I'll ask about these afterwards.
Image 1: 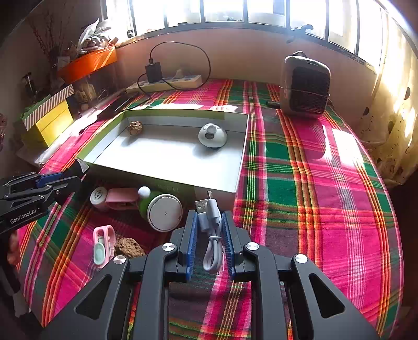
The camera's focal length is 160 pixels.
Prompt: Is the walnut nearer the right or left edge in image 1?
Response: Left

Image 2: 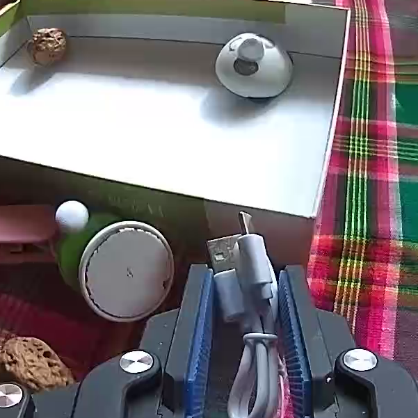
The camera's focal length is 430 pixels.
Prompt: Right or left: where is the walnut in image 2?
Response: Left

